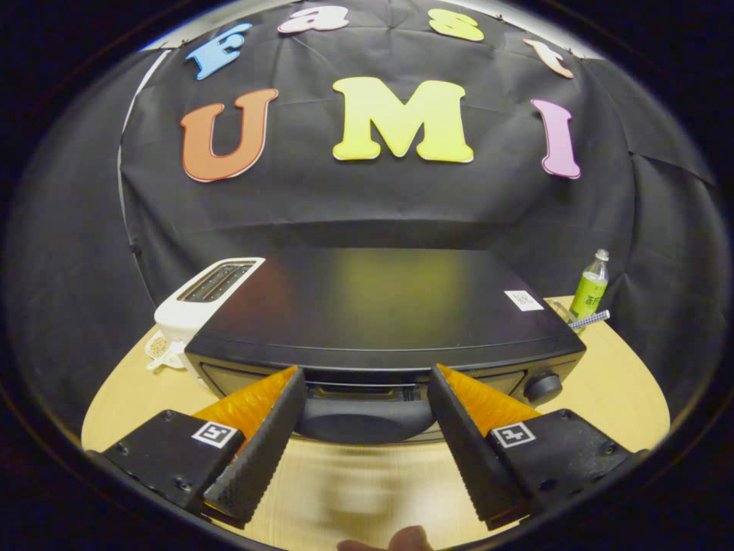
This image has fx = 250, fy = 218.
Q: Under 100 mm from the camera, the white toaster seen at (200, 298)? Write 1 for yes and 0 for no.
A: 0
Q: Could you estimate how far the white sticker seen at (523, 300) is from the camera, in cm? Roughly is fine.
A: roughly 22 cm
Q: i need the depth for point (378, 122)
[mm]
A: roughly 500 mm
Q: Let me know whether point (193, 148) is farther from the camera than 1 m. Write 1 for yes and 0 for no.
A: 0
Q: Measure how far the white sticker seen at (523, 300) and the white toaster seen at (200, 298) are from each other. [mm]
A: roughly 395 mm
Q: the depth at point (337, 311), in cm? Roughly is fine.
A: roughly 21 cm
